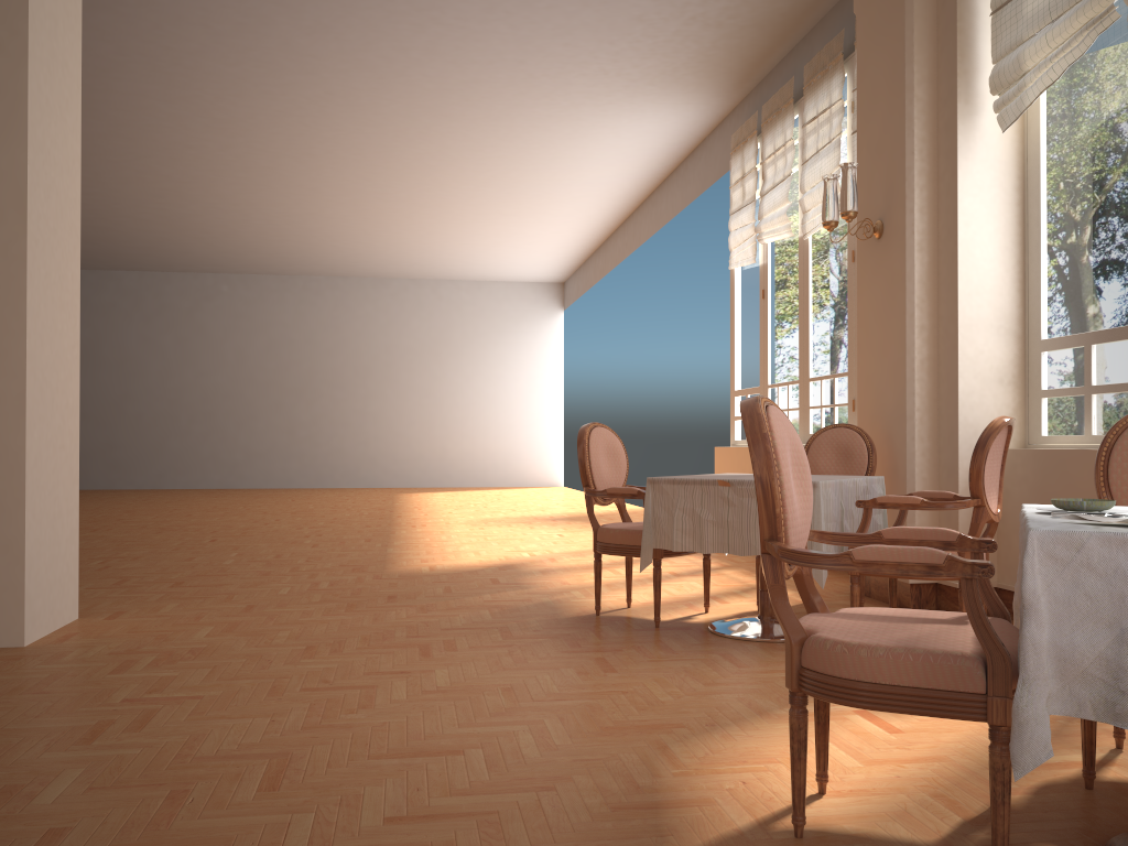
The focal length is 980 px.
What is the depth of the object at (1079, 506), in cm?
197.7
